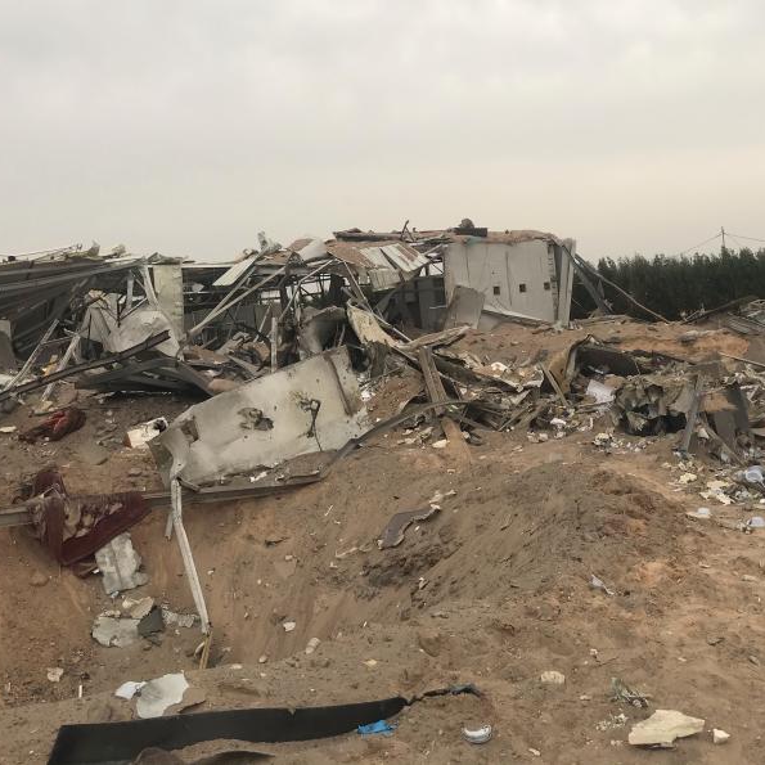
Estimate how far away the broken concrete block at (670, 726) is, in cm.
308.0
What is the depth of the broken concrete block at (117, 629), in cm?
652.3
